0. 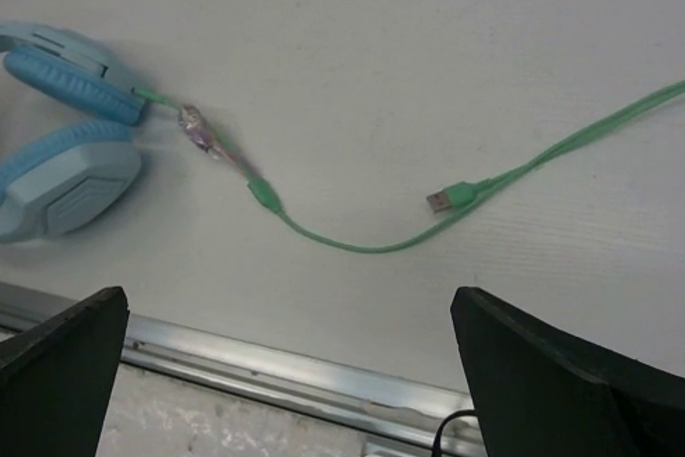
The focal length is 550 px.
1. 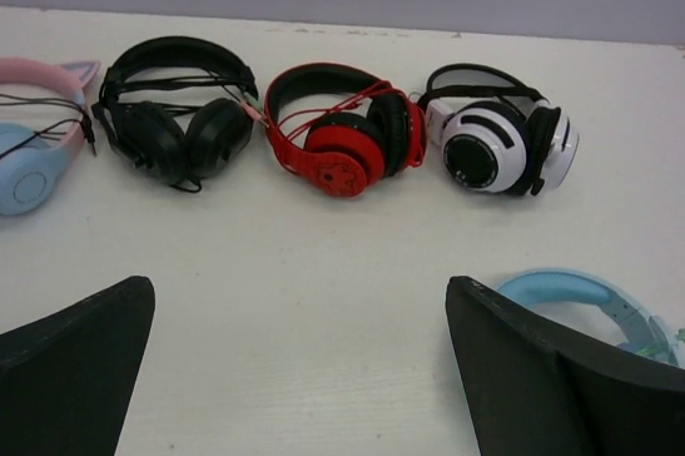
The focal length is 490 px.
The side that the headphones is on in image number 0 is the left.
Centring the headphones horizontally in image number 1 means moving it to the left.
